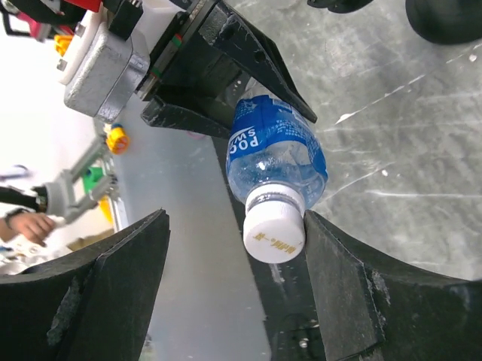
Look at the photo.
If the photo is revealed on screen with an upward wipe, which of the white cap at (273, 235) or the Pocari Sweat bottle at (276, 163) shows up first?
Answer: the white cap
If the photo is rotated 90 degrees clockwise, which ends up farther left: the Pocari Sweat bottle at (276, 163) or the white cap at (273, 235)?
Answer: the white cap
